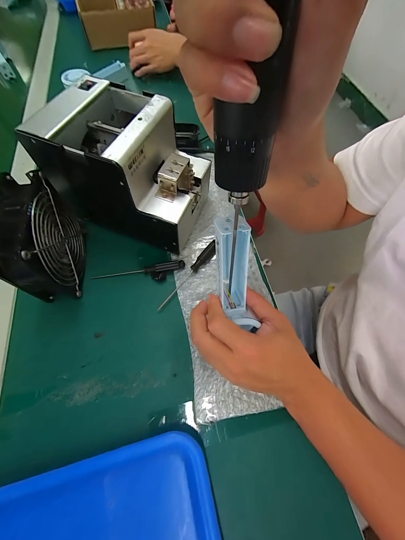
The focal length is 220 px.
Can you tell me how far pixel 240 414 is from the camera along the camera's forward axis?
247 millimetres

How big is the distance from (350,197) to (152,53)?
567 millimetres

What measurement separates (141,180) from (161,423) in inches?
11.36

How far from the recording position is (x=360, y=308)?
29.8 centimetres

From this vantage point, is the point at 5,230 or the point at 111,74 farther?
the point at 111,74

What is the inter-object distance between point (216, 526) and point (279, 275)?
3.984 feet

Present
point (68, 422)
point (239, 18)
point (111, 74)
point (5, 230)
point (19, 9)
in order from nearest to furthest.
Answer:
point (239, 18), point (5, 230), point (68, 422), point (111, 74), point (19, 9)

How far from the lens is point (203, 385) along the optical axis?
25.6 cm

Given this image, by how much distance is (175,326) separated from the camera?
0.952 ft

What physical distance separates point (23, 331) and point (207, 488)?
269 millimetres

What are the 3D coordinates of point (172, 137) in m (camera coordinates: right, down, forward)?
(-0.041, -0.182, 0.303)

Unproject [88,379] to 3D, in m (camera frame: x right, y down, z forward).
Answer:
(-0.134, 0.128, 0.257)

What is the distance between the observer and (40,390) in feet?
0.822

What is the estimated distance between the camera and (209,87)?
9.5 centimetres

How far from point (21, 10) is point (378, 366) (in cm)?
152.5

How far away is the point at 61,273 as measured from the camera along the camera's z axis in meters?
0.256

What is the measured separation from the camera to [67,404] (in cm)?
24.5

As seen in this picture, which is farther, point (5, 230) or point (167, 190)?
point (167, 190)

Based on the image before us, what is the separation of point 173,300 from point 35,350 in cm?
17.7

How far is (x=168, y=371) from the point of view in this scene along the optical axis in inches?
10.44

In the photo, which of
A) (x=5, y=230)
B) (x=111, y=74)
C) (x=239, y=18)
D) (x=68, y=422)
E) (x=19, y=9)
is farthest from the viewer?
(x=19, y=9)

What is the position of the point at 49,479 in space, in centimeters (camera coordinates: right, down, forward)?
(-13.6, 18.7, 19.7)
